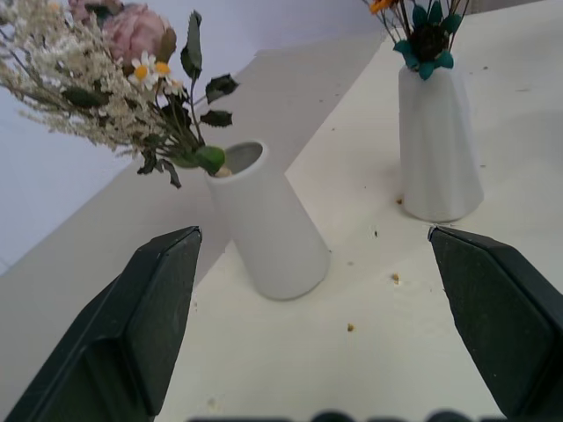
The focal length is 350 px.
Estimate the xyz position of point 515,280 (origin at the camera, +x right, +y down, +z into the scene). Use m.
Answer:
(0.047, 0.013, 0.068)

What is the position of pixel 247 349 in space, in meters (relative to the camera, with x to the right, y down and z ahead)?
(-0.030, 0.119, 0.301)

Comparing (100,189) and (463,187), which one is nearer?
(463,187)

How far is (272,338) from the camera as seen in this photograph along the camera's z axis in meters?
0.301

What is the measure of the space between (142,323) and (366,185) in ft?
1.199

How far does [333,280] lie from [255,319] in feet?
0.267

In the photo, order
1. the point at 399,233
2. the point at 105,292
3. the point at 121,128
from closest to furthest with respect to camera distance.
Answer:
the point at 105,292, the point at 121,128, the point at 399,233

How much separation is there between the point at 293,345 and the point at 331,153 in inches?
11.01

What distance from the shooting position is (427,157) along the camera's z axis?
28.8 cm

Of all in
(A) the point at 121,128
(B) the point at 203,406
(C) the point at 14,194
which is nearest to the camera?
(A) the point at 121,128

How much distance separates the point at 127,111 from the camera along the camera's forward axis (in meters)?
0.205

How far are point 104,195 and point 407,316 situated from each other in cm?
58.2

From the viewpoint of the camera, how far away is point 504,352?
0.071 meters

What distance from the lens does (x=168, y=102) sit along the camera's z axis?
212 mm

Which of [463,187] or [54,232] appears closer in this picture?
[463,187]

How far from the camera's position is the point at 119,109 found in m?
0.203

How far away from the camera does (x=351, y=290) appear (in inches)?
12.15

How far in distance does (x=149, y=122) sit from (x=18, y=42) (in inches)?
2.91

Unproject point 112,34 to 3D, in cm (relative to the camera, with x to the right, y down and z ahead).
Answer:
(-9.3, -9.8, 18.5)

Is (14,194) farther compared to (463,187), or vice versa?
(14,194)

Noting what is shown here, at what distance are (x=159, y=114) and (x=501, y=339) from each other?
20.8 cm

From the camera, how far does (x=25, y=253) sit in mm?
563

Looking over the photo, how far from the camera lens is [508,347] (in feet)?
0.229
